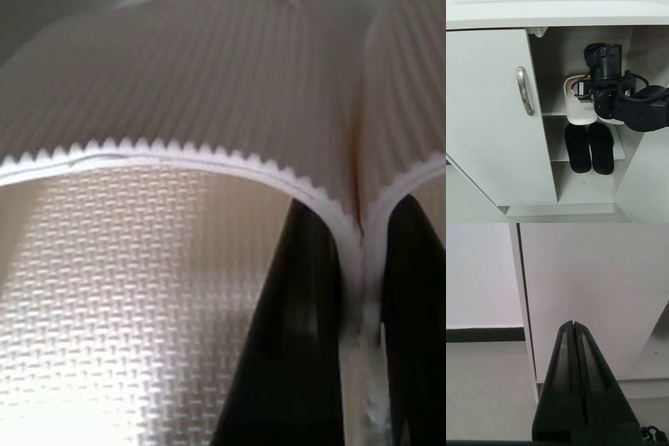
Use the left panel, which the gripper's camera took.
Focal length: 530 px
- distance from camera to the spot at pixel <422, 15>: 138 mm
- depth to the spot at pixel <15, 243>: 144 mm
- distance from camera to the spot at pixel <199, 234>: 149 mm
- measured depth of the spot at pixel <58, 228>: 151 mm
